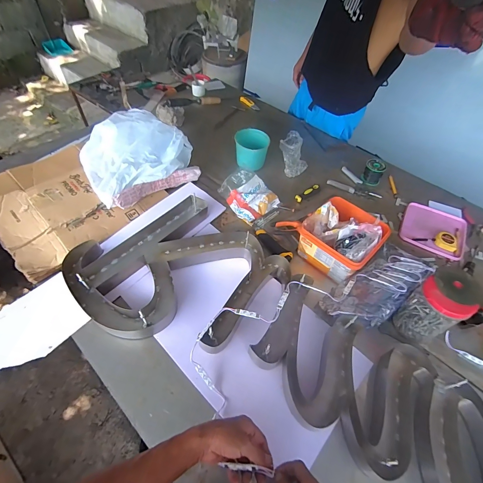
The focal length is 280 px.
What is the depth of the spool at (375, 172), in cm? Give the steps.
Opposite edges: (379, 159), (368, 185)
Actual span ≈ 10.4 cm
Span in pixels = √((379 - 368)² + (185 - 159)²) = 28 px
Depth = focal length · actual span / span in pixels = 280 · 10.4 / 28 = 104.0 cm
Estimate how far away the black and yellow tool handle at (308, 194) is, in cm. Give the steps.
Opposite edges: (295, 200), (319, 186)
Actual span ≈ 9.9 cm
Span in pixels = √((319 - 295)² + (200 - 186)²) = 28 px
Depth = focal length · actual span / span in pixels = 280 · 9.9 / 28 = 99.0 cm
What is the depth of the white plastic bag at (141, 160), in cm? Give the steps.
Opposite edges: (89, 184), (183, 133)
Actual span ≈ 35.1 cm
Span in pixels = √((183 - 89)² + (184 - 133)²) = 107 px
Depth = focal length · actual span / span in pixels = 280 · 35.1 / 107 = 91.9 cm
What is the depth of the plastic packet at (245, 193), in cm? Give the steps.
Opposite edges: (230, 174), (264, 214)
Actual span ≈ 17.5 cm
Span in pixels = √((264 - 230)² + (214 - 174)²) = 52 px
Depth = focal length · actual span / span in pixels = 280 · 17.5 / 52 = 94.2 cm
